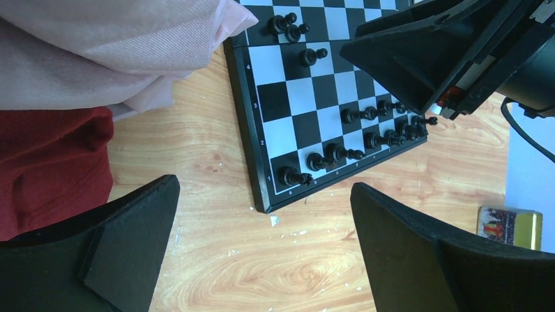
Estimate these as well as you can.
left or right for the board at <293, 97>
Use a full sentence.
Relative to my fingers, the board at <293, 97> is on my right.
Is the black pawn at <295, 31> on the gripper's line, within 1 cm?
no
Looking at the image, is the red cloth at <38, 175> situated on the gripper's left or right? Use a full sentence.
The lateral correction needed for the red cloth at <38, 175> is to the left.
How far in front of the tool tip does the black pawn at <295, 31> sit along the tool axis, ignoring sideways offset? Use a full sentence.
Measured along the approach axis, the fingertips are short of the black pawn at <295, 31> by 16.2 cm.
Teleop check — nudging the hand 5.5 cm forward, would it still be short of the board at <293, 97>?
yes
